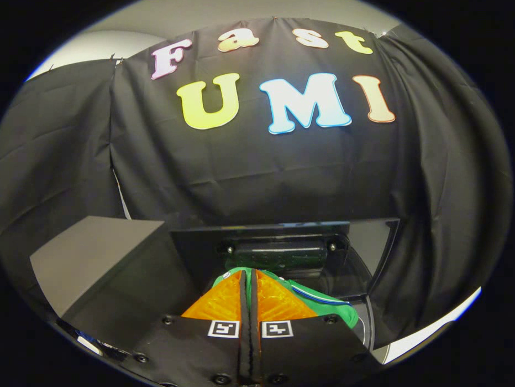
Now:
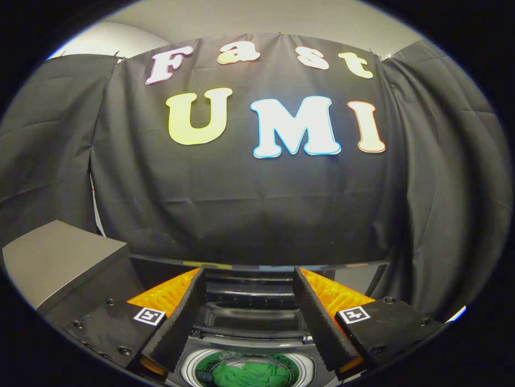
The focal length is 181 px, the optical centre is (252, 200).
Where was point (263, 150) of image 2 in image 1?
[277, 127]
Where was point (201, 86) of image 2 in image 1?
[208, 74]
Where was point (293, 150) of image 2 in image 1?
[306, 124]
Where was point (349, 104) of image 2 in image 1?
[354, 78]
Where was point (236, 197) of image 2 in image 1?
[258, 173]
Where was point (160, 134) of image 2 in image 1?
[176, 123]
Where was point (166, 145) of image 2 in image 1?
[184, 133]
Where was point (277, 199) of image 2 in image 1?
[297, 171]
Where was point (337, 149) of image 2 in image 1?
[348, 121]
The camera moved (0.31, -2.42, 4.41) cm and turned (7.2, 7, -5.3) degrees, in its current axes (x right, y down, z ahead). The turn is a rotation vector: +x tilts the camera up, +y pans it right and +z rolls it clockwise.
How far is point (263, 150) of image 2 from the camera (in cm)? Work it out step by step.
Match in image 1: (277, 127)
Lens distortion: too large to triangulate
Estimated depth ≈ 71.0 cm
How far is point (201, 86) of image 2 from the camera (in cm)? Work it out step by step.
Match in image 1: (208, 74)
Lens distortion: too large to triangulate
Estimated depth ≈ 69.8 cm
